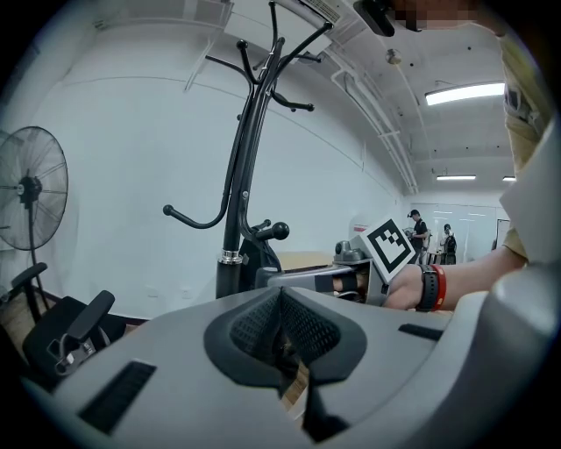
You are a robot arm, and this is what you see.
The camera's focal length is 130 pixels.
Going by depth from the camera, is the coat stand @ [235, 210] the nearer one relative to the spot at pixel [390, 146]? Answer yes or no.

yes

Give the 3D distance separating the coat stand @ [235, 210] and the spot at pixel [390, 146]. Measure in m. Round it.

3.10

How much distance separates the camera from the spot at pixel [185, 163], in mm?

836

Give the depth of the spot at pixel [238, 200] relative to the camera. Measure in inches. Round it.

9

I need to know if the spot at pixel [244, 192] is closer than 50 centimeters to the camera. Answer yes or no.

yes

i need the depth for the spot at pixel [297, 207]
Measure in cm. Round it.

140

